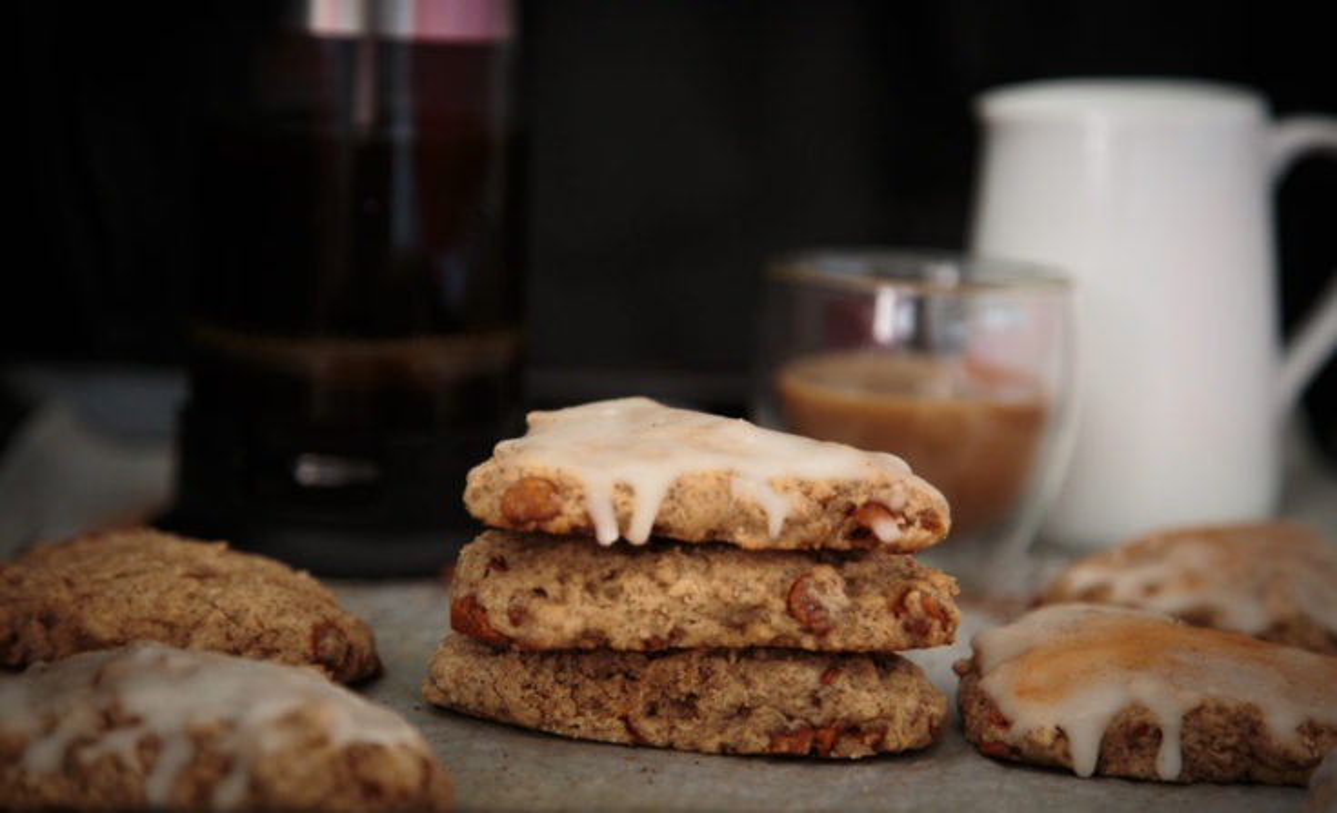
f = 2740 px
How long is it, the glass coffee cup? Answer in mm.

85

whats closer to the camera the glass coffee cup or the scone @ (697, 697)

scone

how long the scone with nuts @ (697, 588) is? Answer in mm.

92

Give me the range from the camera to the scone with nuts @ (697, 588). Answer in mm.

496

